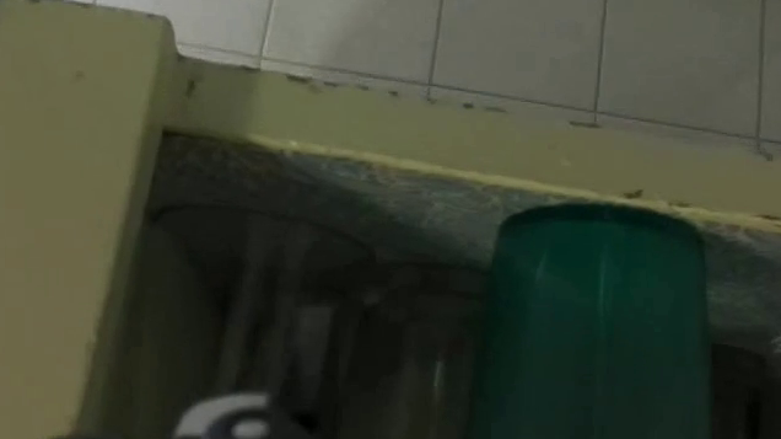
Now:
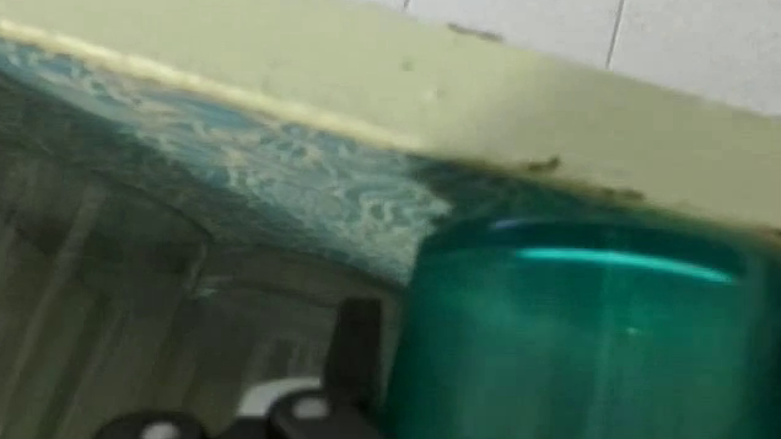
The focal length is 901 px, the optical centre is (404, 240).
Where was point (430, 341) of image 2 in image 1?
moved
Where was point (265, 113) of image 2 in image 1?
[476, 182]
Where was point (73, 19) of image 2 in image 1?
[368, 142]
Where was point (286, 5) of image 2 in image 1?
[481, 121]
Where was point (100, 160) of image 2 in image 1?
[329, 217]
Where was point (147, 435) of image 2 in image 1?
on the gripper
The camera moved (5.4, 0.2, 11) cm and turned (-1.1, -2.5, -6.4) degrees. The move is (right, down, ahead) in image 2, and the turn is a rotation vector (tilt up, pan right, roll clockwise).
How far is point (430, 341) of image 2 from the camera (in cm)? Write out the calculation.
Match in image 1: it moved, so can't triangulate
Estimated depth ~ 13.3 cm
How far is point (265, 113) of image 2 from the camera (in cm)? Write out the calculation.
Match in image 1: (476, 182)
Lens distortion: small
Corrected for the turn = (476, 182) rotated by (1.1, 2.5, 6.4) degrees = (523, 175)
Parallax in x = 523 - 265 = 258 px
Pixels from centre = 523 - 404 = 119 px
Depth = (focal length * move right - pixels from centre * move ahead) / parallax = (901 * 5.4 - 119 * 11) / 258 = (4865.4 - 1309) / 258 = 3556.4 / 258 = 13.8 cm
